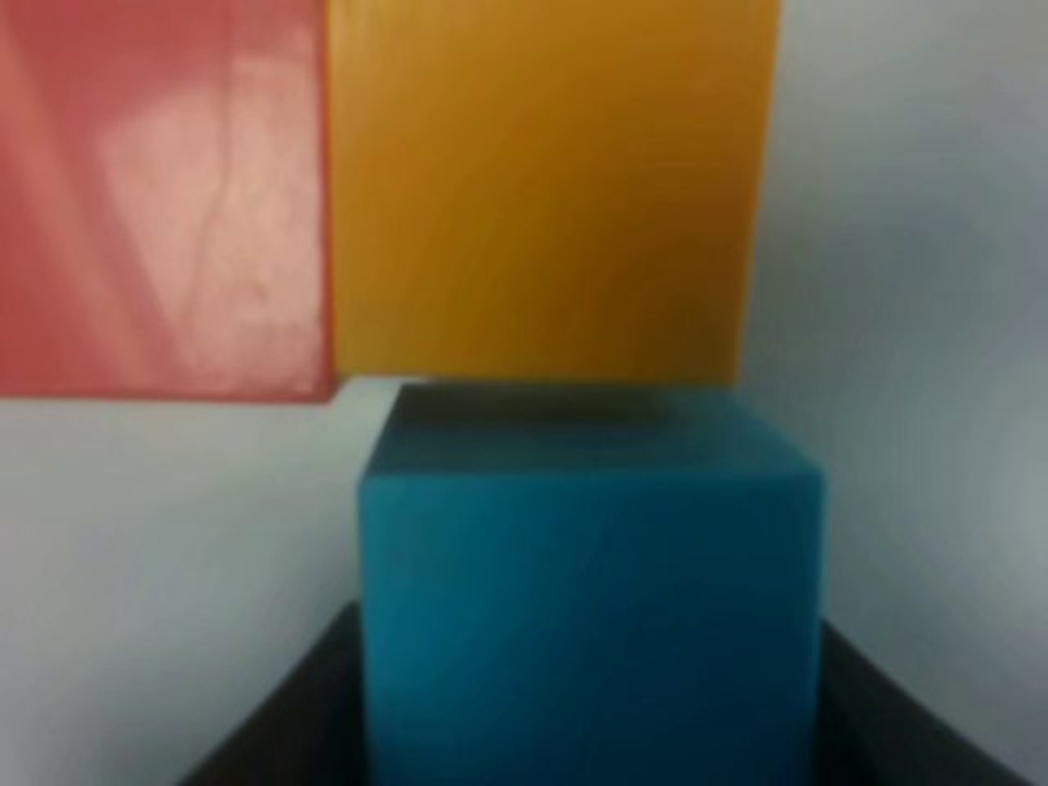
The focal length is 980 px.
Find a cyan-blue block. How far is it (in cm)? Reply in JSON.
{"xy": [591, 560], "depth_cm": 8.8}
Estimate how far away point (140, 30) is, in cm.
8.9
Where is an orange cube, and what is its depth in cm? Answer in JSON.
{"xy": [547, 159], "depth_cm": 9.1}
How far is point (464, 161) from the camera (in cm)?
9.1
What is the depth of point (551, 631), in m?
0.089
